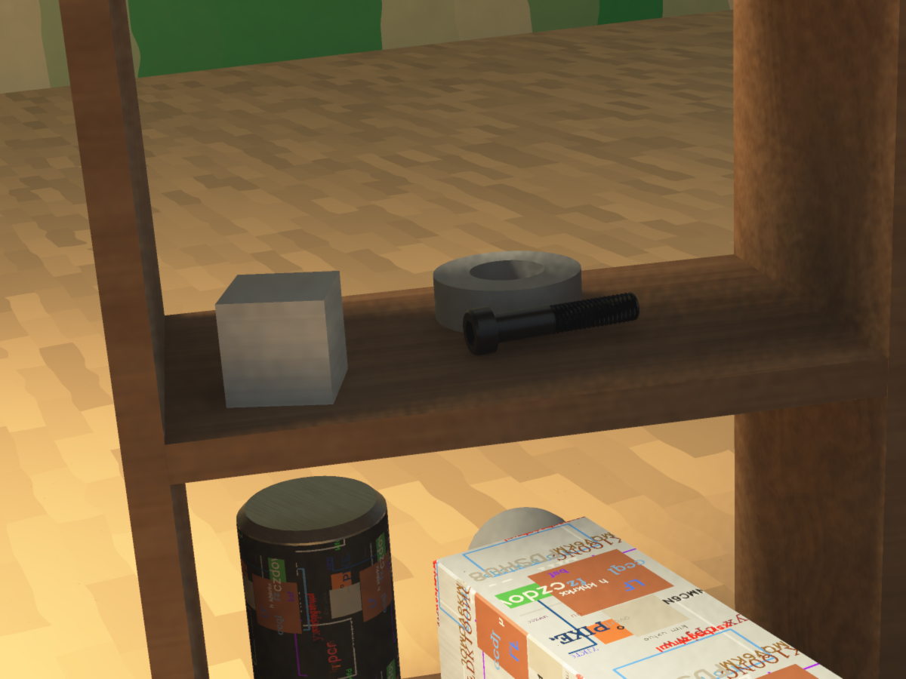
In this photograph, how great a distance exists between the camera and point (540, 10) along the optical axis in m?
3.446

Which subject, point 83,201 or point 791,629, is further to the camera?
point 83,201

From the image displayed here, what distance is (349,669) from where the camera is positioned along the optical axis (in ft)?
2.138

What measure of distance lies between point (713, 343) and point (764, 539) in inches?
6.46

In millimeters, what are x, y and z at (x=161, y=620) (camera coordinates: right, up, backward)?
(-105, -101, -541)

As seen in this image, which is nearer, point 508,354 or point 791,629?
point 508,354

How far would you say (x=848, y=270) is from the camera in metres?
0.589

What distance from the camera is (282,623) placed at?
0.645 m

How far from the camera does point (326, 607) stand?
2.100 ft

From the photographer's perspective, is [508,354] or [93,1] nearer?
[93,1]

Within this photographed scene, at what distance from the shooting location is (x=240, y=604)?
867 mm

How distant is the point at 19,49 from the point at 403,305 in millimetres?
2541

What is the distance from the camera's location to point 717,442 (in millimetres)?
1056

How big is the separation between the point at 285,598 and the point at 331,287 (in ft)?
0.512

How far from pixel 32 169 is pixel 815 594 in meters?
1.761

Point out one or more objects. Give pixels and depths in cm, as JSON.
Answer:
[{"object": "bolt", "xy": [544, 321], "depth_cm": 59.5}, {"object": "block", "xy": [282, 339], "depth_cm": 54.4}]

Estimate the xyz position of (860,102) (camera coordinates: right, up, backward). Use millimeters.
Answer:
(152, 88, -562)

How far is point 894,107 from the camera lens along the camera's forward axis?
1.757 feet
